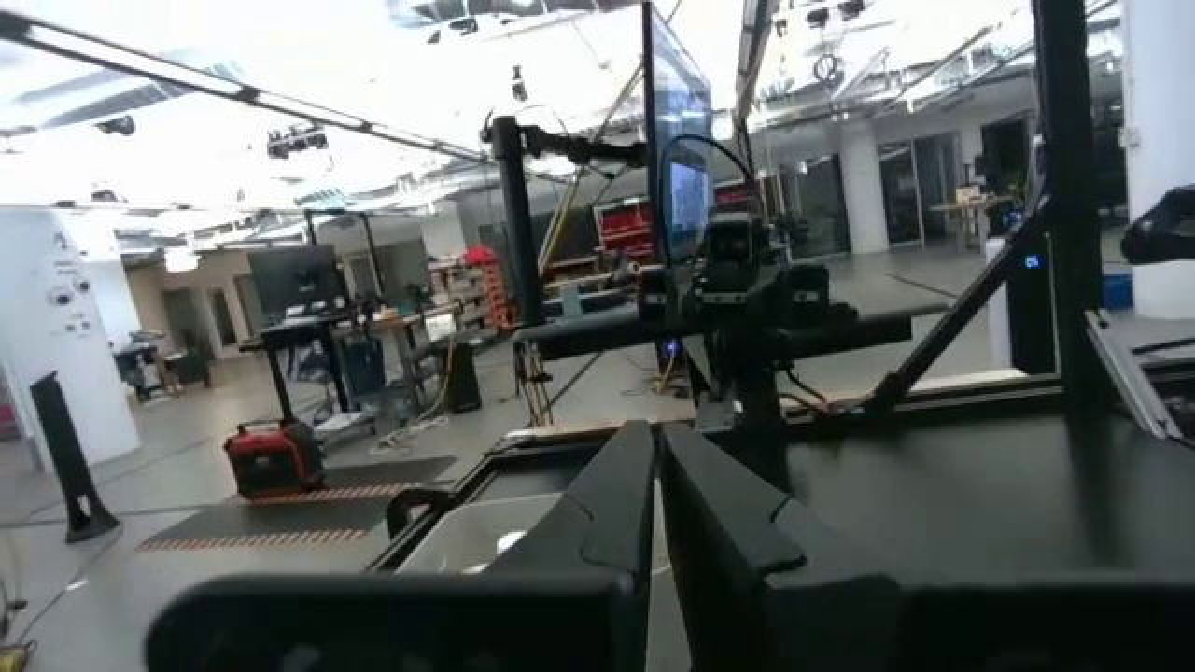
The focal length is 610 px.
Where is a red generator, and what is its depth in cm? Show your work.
Pixel: (275, 458)
Edge pixels: (230, 462), (321, 453)
Apparent size = √((321 - 230)² + (462 - 453)²) = 91 px
Actual size ≈ 45.2 cm
Depth = focal length × actual size / apparent size = 610 × 45.2 / 91 = 303.0 cm
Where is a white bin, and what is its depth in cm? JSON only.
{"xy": [458, 547], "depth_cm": 46.6}
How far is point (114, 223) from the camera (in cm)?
420.8
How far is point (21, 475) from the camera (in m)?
3.665
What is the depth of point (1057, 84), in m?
0.521
